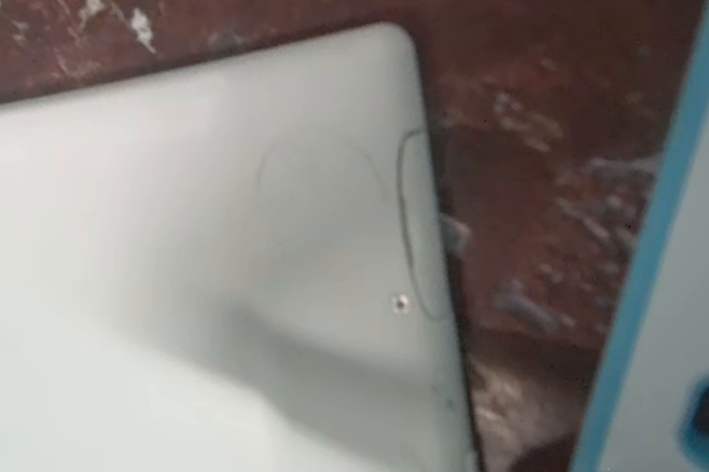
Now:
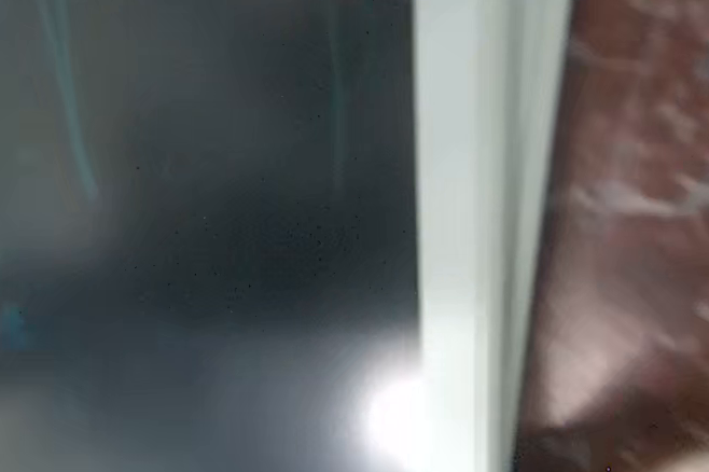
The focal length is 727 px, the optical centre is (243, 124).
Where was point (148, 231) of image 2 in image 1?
out of view
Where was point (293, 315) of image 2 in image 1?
out of view
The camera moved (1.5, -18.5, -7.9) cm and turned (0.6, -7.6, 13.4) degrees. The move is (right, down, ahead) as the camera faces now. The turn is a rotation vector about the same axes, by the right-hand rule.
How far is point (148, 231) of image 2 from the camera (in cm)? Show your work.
Match in image 1: out of view, so can't triangulate
Depth: about 11.0 cm
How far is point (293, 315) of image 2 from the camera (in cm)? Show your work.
Match in image 1: out of view, so can't triangulate
Depth: about 9.7 cm
